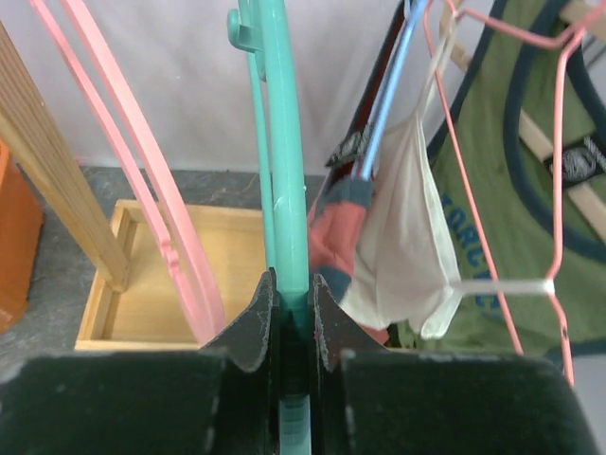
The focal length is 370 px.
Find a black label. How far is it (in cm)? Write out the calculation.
Pixel: (583, 156)
Edges: (573, 142), (589, 179)
Apparent size = √((589 - 573)² + (179 - 142)²) = 40 px
Actual size ≈ 3.5 cm
Depth = focal length × actual size / apparent size = 370 × 3.5 / 40 = 32.4 cm
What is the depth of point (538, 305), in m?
0.350
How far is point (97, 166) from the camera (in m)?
0.672
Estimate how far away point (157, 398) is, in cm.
3.2
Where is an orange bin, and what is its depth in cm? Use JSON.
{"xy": [20, 206], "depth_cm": 50.1}
